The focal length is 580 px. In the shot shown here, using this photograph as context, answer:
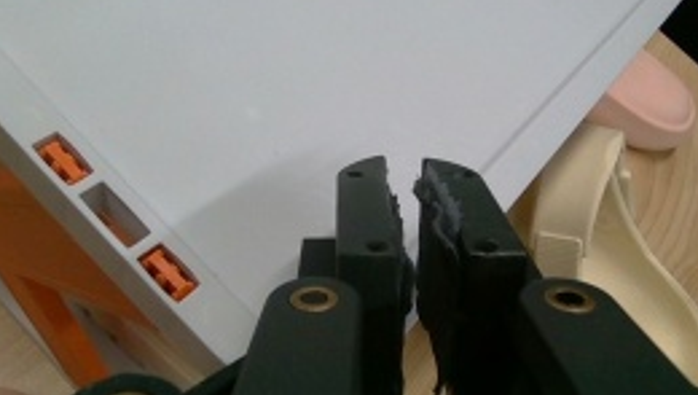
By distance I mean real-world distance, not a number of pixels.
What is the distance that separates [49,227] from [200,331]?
0.05 meters

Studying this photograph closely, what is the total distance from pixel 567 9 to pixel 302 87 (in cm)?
9.6

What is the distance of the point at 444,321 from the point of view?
0.277 ft

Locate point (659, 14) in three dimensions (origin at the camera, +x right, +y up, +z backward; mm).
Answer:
(101, 60, -190)

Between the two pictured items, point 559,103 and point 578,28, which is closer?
point 559,103

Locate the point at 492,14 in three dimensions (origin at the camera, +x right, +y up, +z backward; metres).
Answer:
(0.040, 0.051, -0.162)

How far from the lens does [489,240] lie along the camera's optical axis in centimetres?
8.0

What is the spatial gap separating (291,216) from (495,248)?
4.5 centimetres

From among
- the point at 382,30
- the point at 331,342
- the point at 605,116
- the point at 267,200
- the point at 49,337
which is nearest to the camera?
the point at 331,342

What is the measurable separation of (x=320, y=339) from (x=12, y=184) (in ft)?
0.30

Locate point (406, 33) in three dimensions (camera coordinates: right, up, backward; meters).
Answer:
(0.014, 0.041, -0.147)

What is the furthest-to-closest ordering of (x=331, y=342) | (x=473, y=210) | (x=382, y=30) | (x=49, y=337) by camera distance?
(x=49, y=337) > (x=382, y=30) > (x=473, y=210) > (x=331, y=342)

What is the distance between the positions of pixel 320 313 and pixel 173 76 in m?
0.07

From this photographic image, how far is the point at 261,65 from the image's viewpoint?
0.414ft

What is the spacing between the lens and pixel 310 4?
0.14m

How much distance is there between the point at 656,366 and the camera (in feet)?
0.20

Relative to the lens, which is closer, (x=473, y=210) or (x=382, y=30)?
(x=473, y=210)

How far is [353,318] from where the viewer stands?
0.07 metres

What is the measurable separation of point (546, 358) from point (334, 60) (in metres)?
0.09

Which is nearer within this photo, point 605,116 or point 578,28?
point 578,28

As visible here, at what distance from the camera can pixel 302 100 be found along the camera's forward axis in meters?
0.13

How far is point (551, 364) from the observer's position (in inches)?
2.51

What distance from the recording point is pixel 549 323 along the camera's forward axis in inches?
2.69
